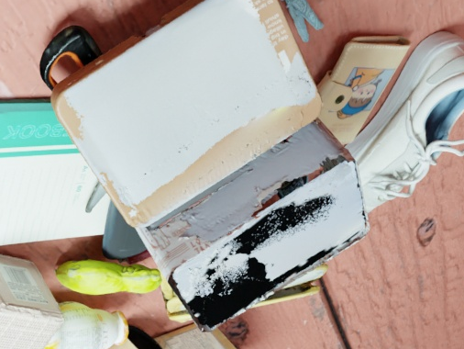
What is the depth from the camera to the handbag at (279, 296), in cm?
88.1
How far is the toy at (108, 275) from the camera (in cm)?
79.3
